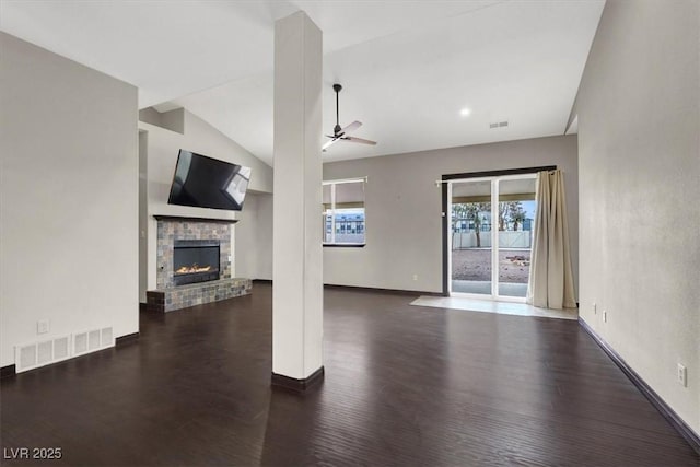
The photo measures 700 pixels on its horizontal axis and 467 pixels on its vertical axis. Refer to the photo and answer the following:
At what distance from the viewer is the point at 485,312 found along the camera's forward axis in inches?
199

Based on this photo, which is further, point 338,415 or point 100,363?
point 100,363

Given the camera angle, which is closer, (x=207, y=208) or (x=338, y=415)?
(x=338, y=415)

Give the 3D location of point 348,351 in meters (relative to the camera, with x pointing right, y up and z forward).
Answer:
(-0.02, -1.21, 3.30)

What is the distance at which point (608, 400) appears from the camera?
7.55 feet

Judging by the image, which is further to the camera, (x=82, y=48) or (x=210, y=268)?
(x=210, y=268)

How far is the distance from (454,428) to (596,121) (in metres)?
3.51

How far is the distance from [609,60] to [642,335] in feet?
8.25

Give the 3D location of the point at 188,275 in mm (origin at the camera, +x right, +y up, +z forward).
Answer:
(-2977, -767, 5949)

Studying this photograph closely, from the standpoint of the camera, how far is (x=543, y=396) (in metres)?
2.36

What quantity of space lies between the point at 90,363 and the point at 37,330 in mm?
527

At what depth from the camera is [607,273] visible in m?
3.20

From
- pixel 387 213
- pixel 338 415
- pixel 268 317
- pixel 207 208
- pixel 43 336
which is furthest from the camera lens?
pixel 387 213

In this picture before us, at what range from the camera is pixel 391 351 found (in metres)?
3.30

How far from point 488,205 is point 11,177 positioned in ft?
21.4

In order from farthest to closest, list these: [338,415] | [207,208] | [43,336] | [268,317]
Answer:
[207,208] > [268,317] > [43,336] > [338,415]

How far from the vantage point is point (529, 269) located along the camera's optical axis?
5.66 metres

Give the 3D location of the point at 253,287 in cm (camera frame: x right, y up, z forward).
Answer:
(-227, -126, 757)

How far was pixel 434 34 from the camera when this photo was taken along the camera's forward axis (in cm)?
343

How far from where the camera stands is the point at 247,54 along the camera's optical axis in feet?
10.2

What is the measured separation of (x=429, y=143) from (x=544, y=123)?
192 cm

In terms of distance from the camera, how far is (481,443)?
5.94ft

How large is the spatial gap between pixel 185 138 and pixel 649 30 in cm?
610
